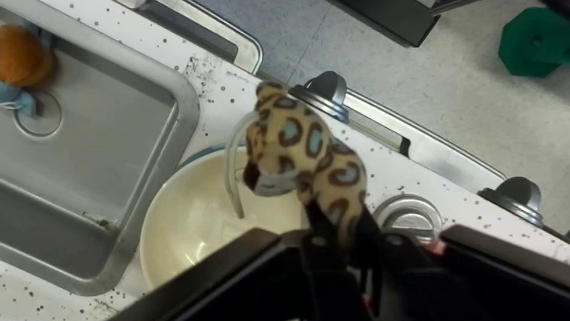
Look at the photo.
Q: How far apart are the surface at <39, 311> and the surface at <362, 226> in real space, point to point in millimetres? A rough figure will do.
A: 301
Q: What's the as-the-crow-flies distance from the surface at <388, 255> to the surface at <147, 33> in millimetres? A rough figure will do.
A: 232
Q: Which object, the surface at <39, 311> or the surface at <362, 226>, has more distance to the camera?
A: surface at <39, 311>
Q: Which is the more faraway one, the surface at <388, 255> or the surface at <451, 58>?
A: surface at <451, 58>
